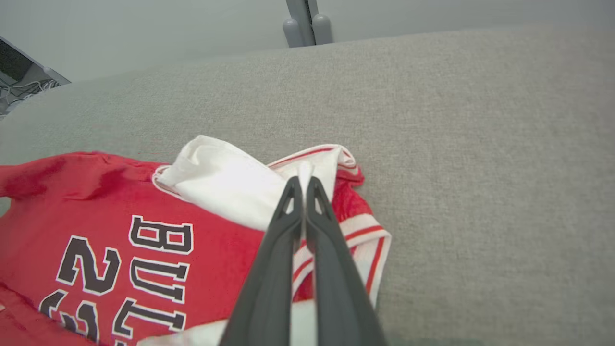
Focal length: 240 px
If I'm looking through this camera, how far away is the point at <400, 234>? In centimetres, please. 15.9
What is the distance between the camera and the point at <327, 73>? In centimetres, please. 25.1
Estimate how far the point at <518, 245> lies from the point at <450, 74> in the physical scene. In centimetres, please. 15.4
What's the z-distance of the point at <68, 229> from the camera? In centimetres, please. 22.8
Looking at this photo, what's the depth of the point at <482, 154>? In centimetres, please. 17.2
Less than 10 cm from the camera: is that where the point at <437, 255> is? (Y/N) N.
